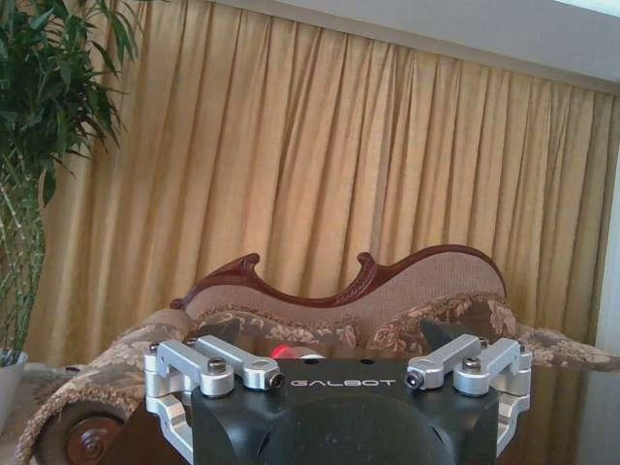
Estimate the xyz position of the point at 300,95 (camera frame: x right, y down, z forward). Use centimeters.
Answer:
(-6.5, -89.8, 240.5)

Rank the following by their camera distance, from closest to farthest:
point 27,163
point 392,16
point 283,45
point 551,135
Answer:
point 27,163 → point 392,16 → point 283,45 → point 551,135

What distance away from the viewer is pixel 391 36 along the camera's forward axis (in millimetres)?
2417

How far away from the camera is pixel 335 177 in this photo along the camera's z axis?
2.442 metres

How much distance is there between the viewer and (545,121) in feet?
8.864

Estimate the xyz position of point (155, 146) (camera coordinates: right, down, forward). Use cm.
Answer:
(-92.2, -54.0, 225.6)

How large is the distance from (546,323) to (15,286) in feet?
10.335

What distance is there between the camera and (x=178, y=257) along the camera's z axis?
2301mm

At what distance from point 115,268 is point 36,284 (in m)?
0.578

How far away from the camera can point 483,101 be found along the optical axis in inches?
103.35

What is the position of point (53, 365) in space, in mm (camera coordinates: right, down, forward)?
(-1483, 738, 2185)

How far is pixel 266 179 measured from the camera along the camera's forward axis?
234.6 centimetres

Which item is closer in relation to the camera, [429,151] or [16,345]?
[16,345]

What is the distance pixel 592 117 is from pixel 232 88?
2559mm

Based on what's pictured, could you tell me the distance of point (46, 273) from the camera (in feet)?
6.897

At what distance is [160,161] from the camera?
226.3 cm

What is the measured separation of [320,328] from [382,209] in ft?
3.586

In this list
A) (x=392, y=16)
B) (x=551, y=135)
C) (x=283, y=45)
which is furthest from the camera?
(x=551, y=135)

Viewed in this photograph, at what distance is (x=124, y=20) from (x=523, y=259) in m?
2.921

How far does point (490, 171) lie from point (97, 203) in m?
2.534

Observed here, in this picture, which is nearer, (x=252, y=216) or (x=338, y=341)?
(x=338, y=341)

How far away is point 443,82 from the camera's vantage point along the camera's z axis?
258.5cm
